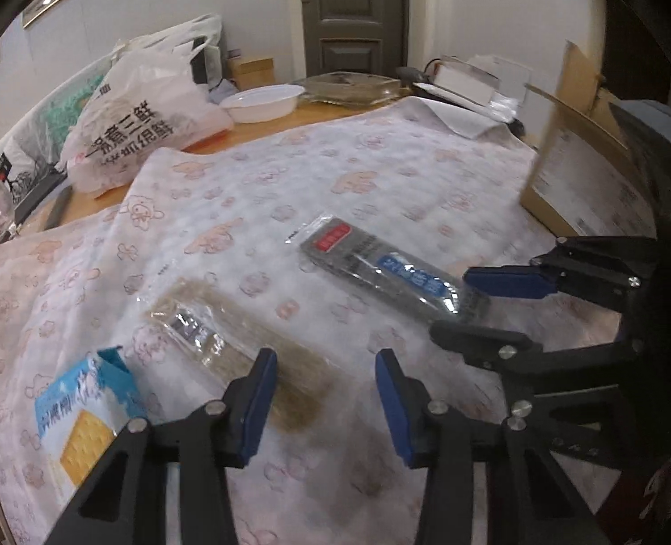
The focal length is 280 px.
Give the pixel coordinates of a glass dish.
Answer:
(350, 88)

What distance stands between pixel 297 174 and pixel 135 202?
159 mm

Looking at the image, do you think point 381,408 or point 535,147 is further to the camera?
point 535,147

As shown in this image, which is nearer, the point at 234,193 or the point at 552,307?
the point at 552,307

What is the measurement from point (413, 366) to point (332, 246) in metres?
0.091

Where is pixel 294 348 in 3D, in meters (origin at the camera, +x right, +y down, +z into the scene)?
(-0.022, 0.041, 0.142)

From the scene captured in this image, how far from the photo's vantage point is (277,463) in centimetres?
10.2

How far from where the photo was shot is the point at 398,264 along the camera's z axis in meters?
0.168

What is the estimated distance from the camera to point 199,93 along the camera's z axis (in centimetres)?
30.0

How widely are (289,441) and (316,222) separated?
153 mm

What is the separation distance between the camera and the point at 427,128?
1.138ft

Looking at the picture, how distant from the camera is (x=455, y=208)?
21.9 centimetres

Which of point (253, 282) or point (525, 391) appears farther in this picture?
point (253, 282)

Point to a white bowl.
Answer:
(265, 101)

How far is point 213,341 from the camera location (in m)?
0.140

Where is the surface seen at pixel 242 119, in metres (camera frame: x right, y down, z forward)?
(-0.142, -0.243, 0.364)

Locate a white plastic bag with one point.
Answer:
[144, 117]

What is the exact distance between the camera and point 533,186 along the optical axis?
20.2 centimetres

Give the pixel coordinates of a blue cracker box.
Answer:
(82, 412)

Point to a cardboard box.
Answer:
[587, 170]

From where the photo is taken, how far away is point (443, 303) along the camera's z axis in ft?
0.482

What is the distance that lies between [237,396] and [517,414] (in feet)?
0.320

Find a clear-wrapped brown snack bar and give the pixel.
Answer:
(234, 340)
